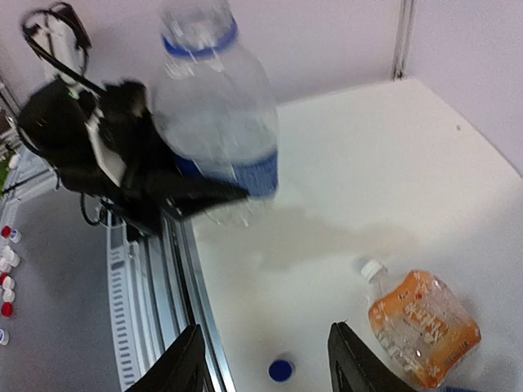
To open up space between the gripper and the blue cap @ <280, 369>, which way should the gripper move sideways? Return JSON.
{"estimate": "left"}
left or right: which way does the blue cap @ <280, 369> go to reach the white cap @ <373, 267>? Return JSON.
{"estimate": "right"}
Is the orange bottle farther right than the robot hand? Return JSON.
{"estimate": true}
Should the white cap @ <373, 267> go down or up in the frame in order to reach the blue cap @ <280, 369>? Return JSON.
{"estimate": "down"}
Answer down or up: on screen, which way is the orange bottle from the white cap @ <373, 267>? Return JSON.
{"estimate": "down"}
